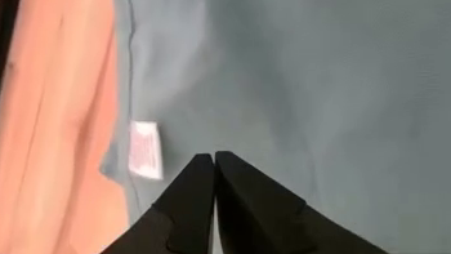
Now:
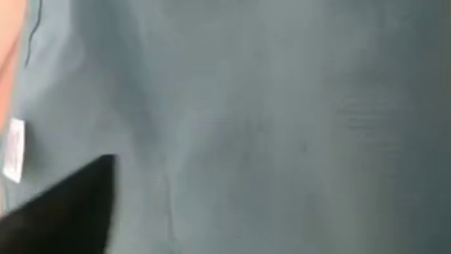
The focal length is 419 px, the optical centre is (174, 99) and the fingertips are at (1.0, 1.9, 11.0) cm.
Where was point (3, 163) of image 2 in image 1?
[129, 167]
